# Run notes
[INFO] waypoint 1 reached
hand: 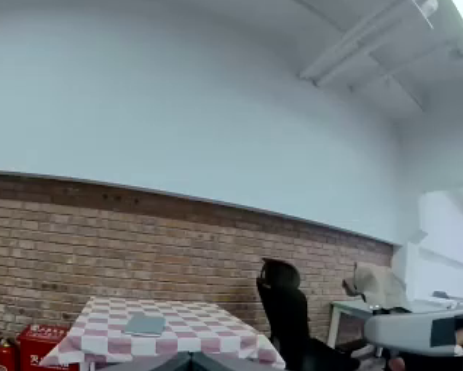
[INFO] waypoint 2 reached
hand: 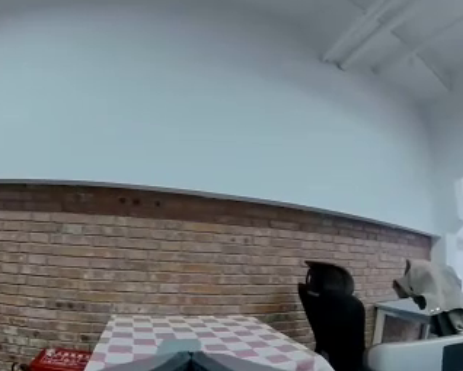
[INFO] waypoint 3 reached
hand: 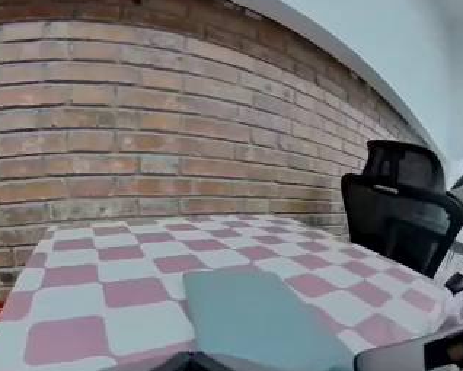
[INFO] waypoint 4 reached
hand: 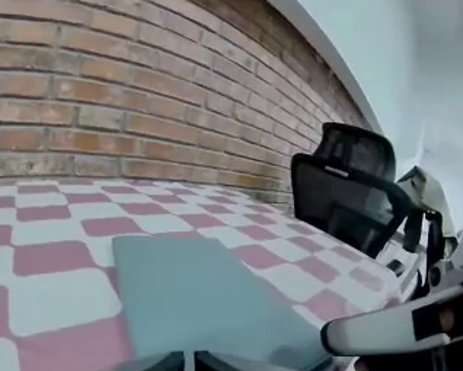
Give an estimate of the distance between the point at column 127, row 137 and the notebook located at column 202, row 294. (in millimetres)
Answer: As the crow flies, the point at column 127, row 137 to the notebook located at column 202, row 294 is 492 millimeters.
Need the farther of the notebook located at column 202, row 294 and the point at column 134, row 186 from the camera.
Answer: In terms of distance to the camera, between the notebook located at column 202, row 294 and the point at column 134, row 186 the larger belongs to the point at column 134, row 186.
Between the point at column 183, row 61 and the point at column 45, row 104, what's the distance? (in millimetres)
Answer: The straight-line distance between the point at column 183, row 61 and the point at column 45, row 104 is 376 millimeters.
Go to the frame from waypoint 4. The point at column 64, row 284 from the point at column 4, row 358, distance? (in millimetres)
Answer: Measured point to point, the point at column 64, row 284 and the point at column 4, row 358 are 86 millimeters apart.
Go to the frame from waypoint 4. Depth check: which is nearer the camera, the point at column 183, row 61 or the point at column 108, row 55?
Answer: When the point at column 183, row 61 and the point at column 108, row 55 are compared by distance to the camera, the closer is the point at column 108, row 55.
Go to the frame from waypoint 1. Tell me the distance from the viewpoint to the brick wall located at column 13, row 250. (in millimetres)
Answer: In camera coordinates, the brick wall located at column 13, row 250 has a depth of 848 millimeters.
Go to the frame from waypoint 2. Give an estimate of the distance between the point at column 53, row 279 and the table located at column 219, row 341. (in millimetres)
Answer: Taking depth into account, the point at column 53, row 279 and the table located at column 219, row 341 are 895 millimeters apart.
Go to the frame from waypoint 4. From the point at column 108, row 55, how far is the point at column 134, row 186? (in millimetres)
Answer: The real-world distance between the point at column 108, row 55 and the point at column 134, row 186 is approximately 327 millimeters.
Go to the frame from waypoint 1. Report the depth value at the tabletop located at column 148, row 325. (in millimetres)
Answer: The z-distance from the camera to the tabletop located at column 148, row 325 is 719 millimeters.
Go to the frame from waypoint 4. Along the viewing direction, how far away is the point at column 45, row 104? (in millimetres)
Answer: As far as I can tell, the point at column 45, row 104 is 385 millimeters from the camera.
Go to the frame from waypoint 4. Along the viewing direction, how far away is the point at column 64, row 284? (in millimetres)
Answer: Measured from the camera, the point at column 64, row 284 is 144 millimeters away.
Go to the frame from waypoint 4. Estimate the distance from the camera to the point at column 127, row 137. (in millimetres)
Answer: The depth of the point at column 127, row 137 is 542 millimeters.
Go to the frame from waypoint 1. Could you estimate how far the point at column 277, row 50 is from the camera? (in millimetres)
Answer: In camera coordinates, the point at column 277, row 50 has a depth of 2092 millimeters.
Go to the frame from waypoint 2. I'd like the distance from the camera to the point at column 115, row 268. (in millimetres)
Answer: The estimated depth of the point at column 115, row 268 from the camera is 961 millimeters.
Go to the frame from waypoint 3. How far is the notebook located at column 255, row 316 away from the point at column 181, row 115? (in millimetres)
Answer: The vector from the notebook located at column 255, row 316 to the point at column 181, row 115 has a length of 551 millimeters.
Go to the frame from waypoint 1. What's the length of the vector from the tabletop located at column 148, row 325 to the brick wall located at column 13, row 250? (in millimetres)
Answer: distance from the tabletop located at column 148, row 325 to the brick wall located at column 13, row 250 is roughly 956 millimeters
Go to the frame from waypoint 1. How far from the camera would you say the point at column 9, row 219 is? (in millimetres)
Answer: The point at column 9, row 219 appears at a camera distance of 886 millimeters.
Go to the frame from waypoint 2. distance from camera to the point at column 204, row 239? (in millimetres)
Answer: The range from the camera to the point at column 204, row 239 is 1192 millimeters.
